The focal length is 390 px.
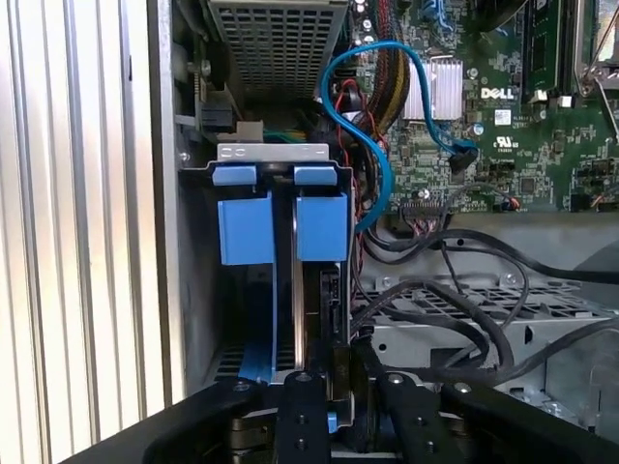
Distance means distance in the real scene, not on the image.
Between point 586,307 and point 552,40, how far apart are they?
0.187 metres

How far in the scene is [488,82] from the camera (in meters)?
0.293

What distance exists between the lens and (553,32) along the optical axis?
26.6 centimetres

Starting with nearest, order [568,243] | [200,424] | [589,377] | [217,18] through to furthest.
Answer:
1. [200,424]
2. [217,18]
3. [589,377]
4. [568,243]

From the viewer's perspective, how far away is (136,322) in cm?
30.5

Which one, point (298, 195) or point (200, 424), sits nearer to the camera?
point (200, 424)

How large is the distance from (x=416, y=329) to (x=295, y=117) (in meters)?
0.165

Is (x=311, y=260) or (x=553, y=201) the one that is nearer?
(x=311, y=260)

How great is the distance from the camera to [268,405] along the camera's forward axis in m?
0.103

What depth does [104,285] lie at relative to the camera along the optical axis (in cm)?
30.1

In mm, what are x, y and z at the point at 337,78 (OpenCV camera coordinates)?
(20, -114, 275)

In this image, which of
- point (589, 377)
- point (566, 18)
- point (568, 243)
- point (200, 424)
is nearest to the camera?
point (200, 424)

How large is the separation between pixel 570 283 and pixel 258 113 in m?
0.272

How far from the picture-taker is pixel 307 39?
0.567 feet

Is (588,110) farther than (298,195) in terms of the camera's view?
Yes

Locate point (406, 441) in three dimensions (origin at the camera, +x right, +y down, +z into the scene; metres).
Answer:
(0.020, 0.041, 0.076)

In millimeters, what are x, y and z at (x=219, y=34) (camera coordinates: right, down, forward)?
(-39, -88, 165)

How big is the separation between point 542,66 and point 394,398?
0.286m

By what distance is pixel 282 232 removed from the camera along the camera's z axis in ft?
0.548

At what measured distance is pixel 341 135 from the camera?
22.0 centimetres

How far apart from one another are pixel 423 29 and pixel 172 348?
27.8 centimetres

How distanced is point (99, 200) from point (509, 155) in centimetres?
32.3

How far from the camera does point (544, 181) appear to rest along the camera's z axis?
30.5cm
